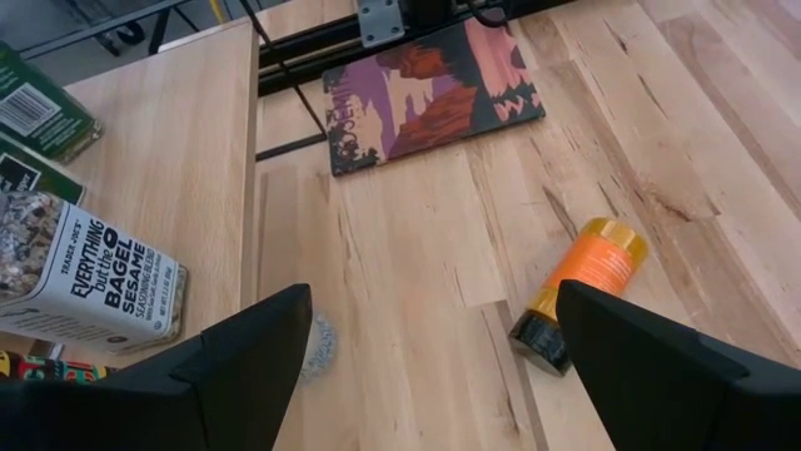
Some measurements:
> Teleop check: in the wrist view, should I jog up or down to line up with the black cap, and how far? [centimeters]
down: 9.9 cm
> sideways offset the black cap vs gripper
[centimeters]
right: 7.5 cm
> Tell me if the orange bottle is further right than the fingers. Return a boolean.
true
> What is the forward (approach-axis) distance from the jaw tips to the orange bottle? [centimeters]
about 15.6 cm
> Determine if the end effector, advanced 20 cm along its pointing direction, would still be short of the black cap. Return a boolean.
false
